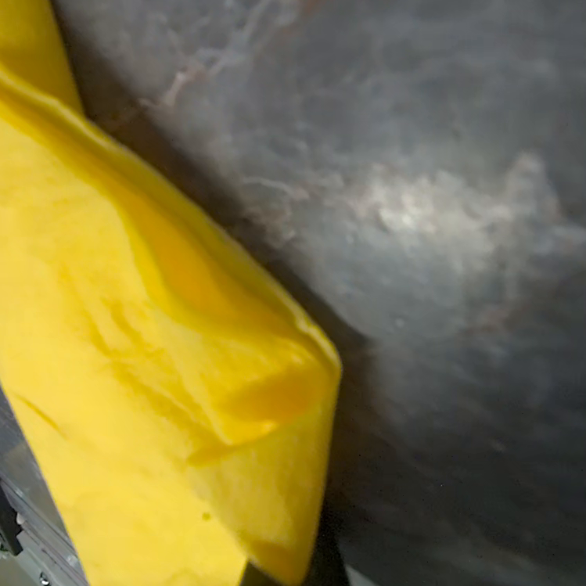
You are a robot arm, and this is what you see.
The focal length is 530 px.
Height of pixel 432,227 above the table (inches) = 0.0
